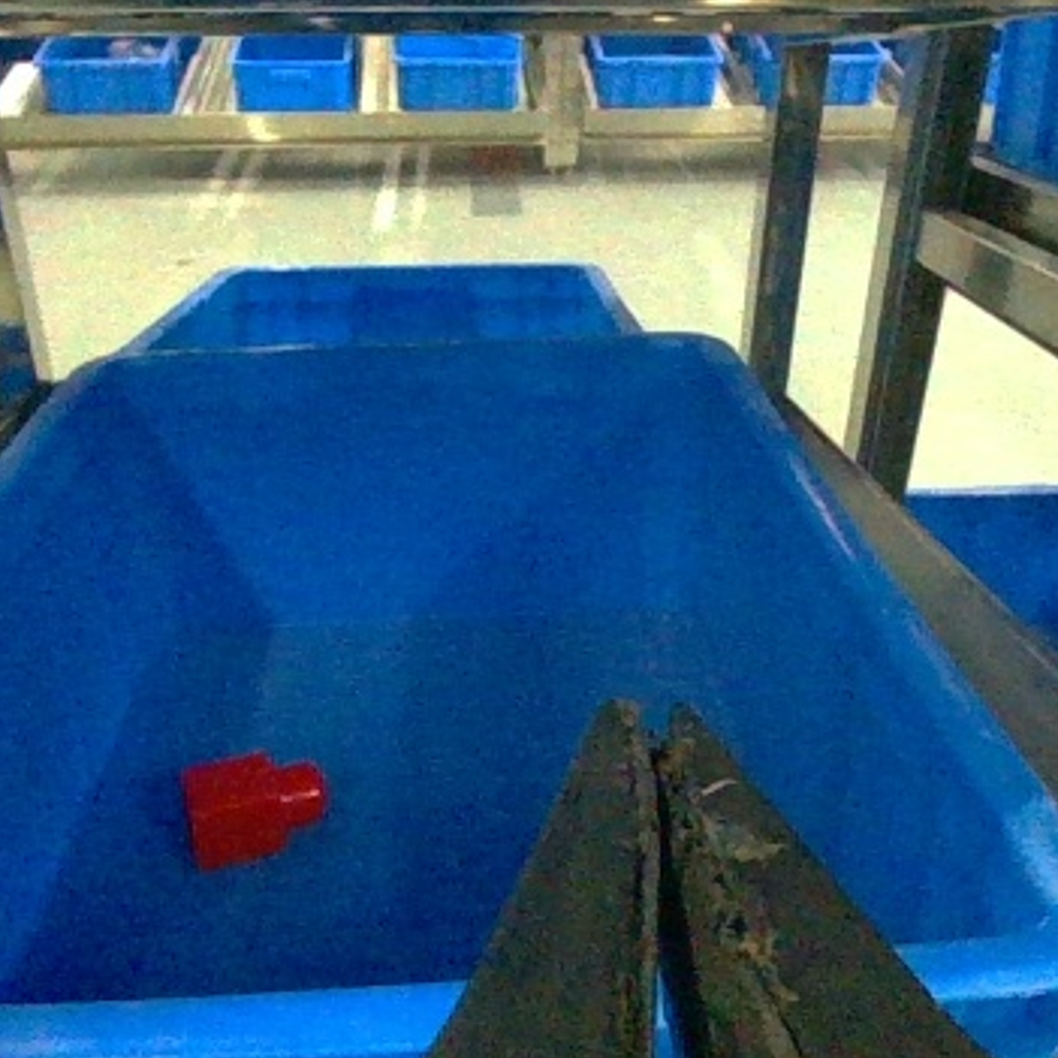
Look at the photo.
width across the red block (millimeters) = 60
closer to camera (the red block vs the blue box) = blue box
